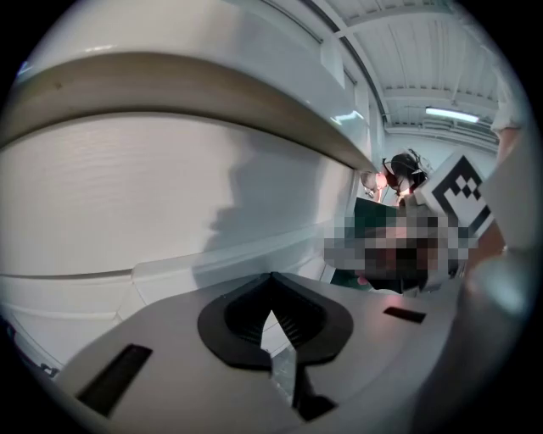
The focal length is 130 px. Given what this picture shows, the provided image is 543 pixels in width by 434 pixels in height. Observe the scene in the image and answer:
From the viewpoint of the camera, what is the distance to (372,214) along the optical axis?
323 mm

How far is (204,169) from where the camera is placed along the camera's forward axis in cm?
6.8

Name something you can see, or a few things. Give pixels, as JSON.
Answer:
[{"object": "low ledge", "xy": [212, 253]}]

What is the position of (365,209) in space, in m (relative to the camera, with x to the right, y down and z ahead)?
(0.288, -0.017, 0.338)

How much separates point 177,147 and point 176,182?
1.9 centimetres

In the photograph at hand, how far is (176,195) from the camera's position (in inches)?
2.43

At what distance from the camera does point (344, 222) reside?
240 millimetres

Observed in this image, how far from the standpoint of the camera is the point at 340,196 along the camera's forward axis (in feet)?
0.630

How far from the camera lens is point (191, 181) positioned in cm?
6.5

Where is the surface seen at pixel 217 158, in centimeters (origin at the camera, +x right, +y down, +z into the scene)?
(-3.2, -3.4, 7.0)

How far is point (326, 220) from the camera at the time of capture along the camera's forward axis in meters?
0.185

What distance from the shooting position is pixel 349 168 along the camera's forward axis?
0.603ft

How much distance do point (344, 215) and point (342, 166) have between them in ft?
0.336

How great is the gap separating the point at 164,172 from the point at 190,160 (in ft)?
0.051
